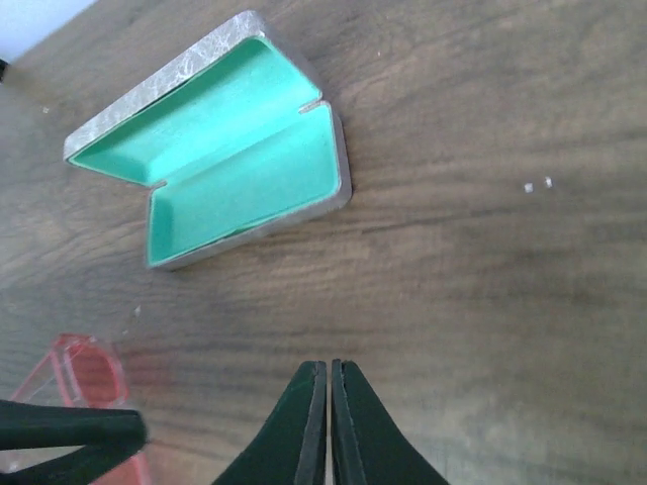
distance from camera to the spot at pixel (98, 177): 39 centimetres
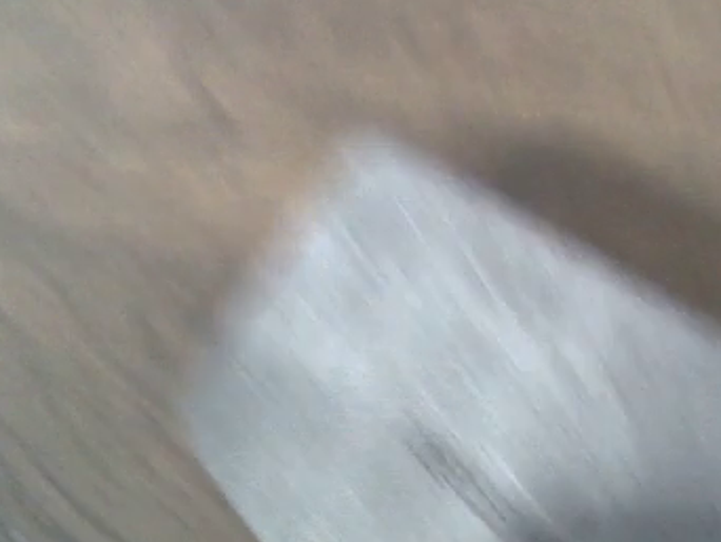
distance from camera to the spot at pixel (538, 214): 16 centimetres
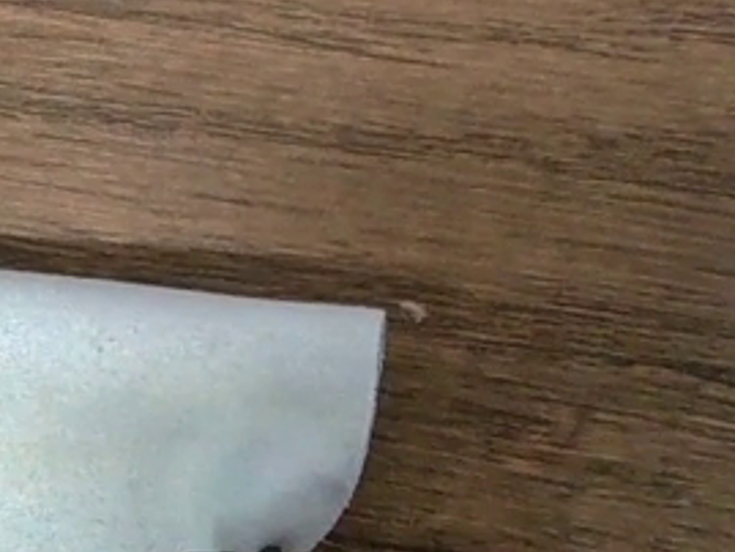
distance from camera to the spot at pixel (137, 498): 10 centimetres
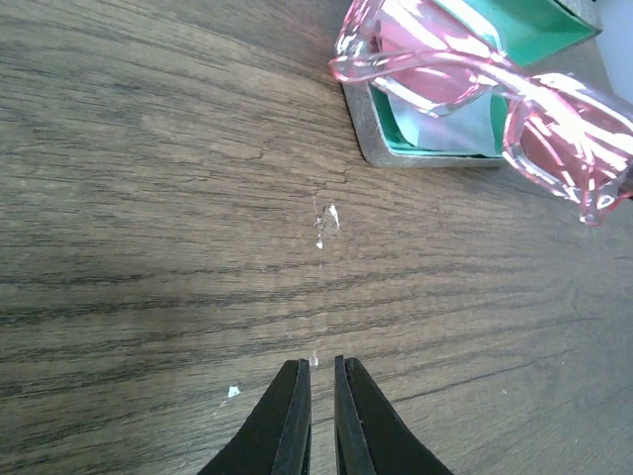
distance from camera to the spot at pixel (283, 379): 8 centimetres
